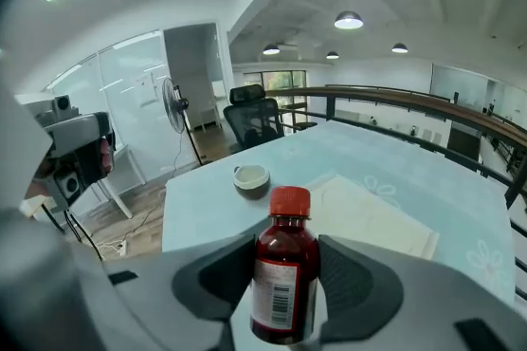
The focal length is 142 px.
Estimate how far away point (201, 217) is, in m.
0.34
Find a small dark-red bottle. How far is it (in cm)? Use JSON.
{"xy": [284, 283], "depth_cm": 7.7}
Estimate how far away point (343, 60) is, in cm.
555.8
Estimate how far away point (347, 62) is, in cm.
545.3
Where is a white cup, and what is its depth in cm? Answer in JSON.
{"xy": [251, 181], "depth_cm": 38.3}
